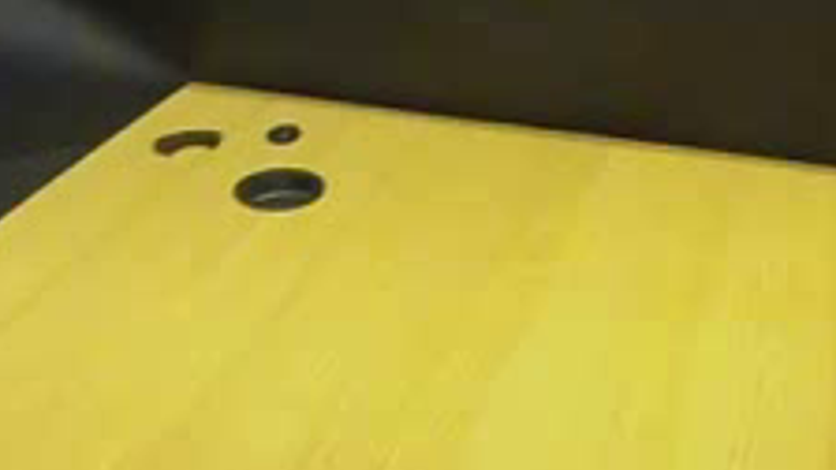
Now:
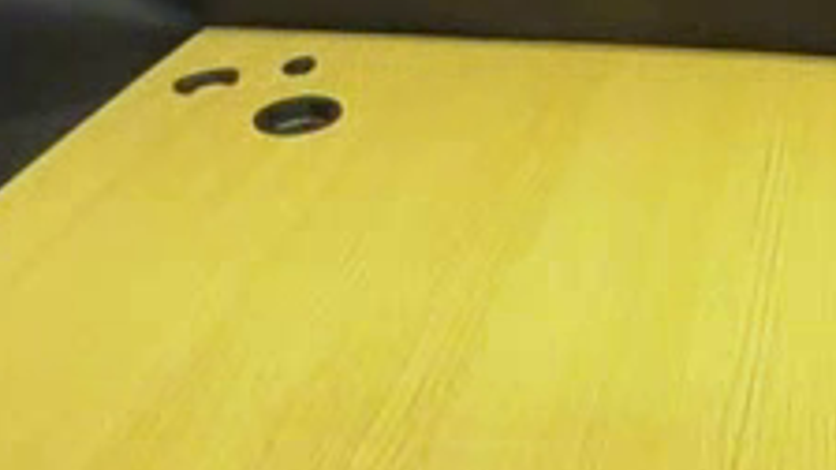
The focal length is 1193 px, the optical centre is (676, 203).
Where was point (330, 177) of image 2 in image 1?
[316, 249]
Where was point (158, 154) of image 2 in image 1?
[140, 214]
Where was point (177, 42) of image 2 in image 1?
[159, 98]
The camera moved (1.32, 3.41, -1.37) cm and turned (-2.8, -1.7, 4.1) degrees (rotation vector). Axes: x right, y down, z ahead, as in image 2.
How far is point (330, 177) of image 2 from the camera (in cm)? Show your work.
In image 1: (316, 249)
Lens distortion: too large to triangulate
Estimated depth: about 61.3 cm
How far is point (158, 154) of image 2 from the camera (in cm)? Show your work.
In image 1: (140, 214)
Lens distortion: too large to triangulate
Estimated depth: about 63.2 cm
